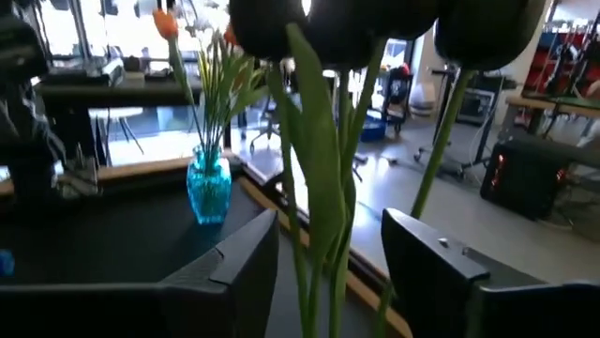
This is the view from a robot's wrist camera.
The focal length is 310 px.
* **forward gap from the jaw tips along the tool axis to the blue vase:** 35.9 cm
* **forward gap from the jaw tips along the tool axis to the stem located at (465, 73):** 4.1 cm
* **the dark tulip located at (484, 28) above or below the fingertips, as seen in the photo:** Above
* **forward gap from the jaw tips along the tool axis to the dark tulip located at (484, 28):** 3.4 cm
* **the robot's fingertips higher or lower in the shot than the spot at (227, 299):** Higher
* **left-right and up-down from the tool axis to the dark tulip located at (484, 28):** Right by 5.9 cm, up by 6.6 cm
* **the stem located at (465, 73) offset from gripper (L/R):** Right by 5.8 cm
